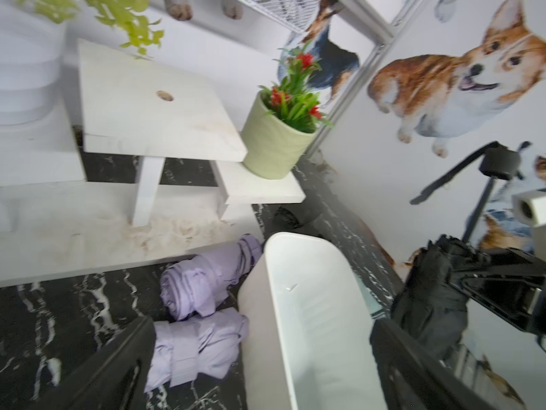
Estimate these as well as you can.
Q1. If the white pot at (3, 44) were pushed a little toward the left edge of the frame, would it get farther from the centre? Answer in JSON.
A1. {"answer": "yes"}

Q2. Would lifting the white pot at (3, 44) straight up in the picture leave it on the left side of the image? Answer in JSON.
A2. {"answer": "yes"}

